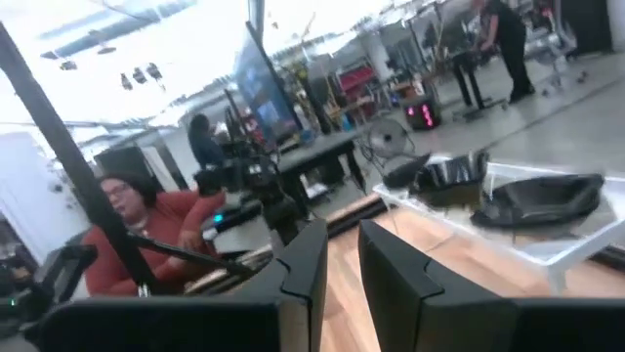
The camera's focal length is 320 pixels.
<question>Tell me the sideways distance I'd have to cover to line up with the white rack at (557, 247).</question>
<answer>18.3 centimetres right.</answer>
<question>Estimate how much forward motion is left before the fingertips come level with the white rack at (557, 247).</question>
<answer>Roughly 11.8 centimetres.</answer>
